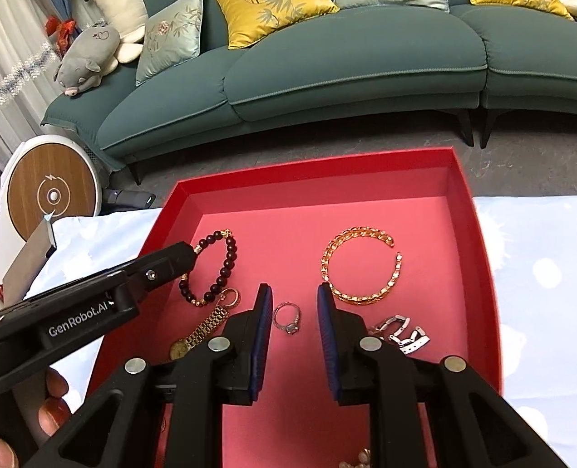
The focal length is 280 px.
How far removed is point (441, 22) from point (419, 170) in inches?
25.78

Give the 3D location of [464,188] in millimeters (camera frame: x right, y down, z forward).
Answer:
(107, -26, 144)

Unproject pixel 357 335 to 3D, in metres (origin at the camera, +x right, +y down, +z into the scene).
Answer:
(0.023, 0.034, 0.088)

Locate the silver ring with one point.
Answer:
(287, 317)

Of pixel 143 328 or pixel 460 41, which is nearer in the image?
pixel 143 328

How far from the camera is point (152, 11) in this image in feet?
3.448

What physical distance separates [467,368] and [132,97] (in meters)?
1.273

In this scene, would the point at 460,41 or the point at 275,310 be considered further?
the point at 460,41

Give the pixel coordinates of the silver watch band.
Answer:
[399,329]

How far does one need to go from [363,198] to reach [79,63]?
130.7cm

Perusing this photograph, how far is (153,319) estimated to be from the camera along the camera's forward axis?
0.691 ft

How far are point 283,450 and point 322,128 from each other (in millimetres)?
1028

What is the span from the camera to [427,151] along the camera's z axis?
6.70 inches

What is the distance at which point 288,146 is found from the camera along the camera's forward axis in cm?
100.3

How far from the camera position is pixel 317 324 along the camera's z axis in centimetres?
17.7

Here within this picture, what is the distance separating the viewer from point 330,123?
1005 millimetres

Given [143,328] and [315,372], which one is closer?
[315,372]

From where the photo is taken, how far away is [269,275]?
21.3 cm

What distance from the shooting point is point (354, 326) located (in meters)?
0.092
